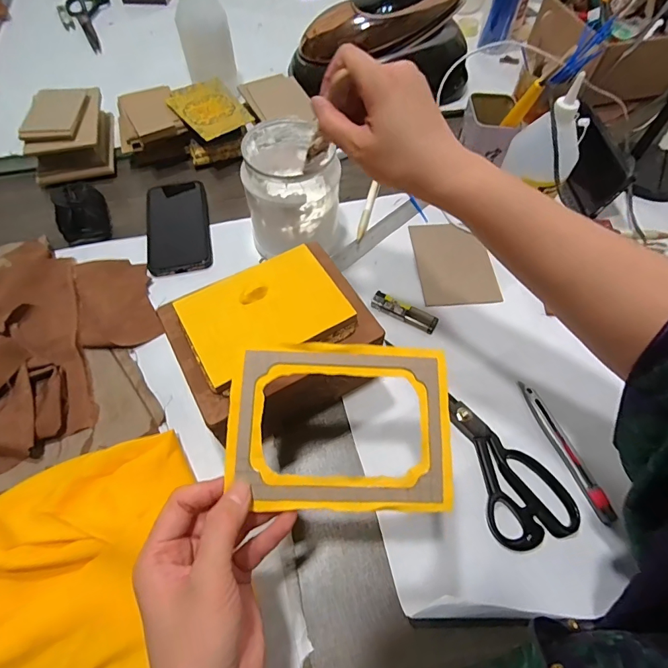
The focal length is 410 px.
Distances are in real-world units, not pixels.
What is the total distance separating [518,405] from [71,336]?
508mm

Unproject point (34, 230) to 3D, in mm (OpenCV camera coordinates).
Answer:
(-414, -143, 569)

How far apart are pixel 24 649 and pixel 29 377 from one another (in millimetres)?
248

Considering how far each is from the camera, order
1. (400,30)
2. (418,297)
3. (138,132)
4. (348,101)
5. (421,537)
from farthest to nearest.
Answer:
(400,30), (138,132), (418,297), (421,537), (348,101)

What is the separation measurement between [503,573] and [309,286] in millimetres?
313

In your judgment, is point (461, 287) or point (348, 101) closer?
point (348, 101)

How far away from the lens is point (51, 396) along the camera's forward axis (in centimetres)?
43.7

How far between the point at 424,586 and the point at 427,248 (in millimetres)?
393

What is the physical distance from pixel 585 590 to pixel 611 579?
0.028 metres

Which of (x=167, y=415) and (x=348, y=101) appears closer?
(x=348, y=101)

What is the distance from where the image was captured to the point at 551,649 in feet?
0.812

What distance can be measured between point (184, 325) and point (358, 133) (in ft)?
0.710

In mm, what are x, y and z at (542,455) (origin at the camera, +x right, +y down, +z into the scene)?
(214, 124, 423)

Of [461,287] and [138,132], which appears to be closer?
[461,287]

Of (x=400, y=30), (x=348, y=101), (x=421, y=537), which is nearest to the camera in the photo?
(x=348, y=101)

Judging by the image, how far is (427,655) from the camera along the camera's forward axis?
0.335 m

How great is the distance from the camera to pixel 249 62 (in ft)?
2.606

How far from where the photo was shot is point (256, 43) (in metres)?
0.828

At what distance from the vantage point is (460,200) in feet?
0.999

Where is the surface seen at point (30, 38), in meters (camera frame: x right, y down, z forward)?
(-0.600, -0.585, 0.815)

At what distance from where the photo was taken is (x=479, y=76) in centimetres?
79.2

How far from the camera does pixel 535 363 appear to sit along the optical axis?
46.3 cm

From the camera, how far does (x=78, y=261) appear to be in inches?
21.12
